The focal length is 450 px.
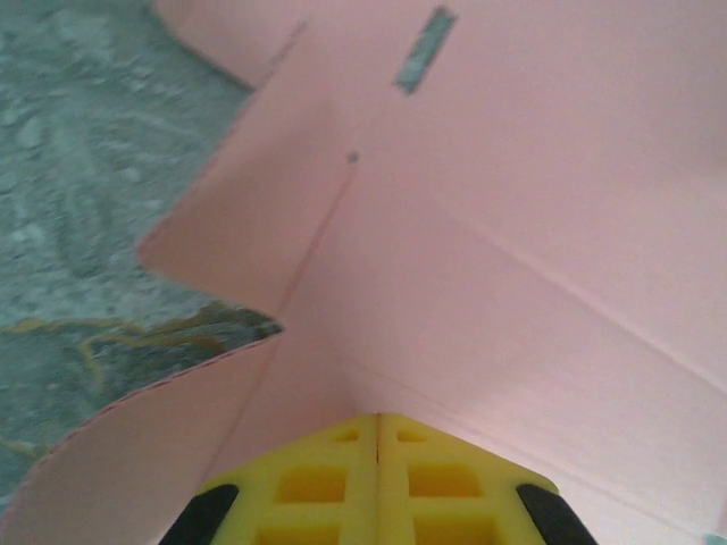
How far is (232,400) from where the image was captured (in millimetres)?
98

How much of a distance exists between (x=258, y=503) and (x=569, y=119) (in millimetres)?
105

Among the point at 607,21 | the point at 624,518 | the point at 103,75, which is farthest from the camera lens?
the point at 624,518

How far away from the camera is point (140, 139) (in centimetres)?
8.7

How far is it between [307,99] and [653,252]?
0.323ft

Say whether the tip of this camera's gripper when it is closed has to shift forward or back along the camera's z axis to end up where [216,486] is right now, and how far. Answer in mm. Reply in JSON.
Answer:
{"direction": "back", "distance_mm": 30}

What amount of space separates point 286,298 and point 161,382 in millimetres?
32

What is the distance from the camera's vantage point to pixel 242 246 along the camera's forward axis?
94mm

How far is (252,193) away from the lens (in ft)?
0.306

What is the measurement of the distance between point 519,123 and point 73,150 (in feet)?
0.312

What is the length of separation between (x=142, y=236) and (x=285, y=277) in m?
0.030

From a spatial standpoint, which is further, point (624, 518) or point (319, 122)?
point (624, 518)

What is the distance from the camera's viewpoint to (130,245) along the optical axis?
0.089 meters

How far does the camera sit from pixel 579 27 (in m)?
0.105

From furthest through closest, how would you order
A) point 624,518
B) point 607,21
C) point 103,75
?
point 624,518 → point 607,21 → point 103,75

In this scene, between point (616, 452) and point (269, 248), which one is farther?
point (616, 452)

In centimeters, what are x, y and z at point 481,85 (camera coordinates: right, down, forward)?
(2.6, -4.3, 10.1)

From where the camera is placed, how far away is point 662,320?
0.405 feet

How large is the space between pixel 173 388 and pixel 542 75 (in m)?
0.110

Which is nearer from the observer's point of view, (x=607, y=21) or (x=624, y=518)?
(x=607, y=21)

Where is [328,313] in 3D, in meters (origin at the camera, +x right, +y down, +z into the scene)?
(-0.009, 0.009, 0.100)

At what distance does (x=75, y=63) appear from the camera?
0.270 feet

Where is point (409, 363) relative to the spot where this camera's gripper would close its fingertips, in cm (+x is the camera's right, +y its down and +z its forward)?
(0.8, -1.3, 1.4)

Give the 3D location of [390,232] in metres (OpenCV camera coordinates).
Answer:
(0.005, -0.009, 0.101)

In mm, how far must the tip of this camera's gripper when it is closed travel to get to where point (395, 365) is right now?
19

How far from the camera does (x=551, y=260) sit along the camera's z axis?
0.112 meters

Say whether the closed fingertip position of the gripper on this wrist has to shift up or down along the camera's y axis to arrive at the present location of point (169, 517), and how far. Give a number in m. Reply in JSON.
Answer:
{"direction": "down", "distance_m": 0.020}
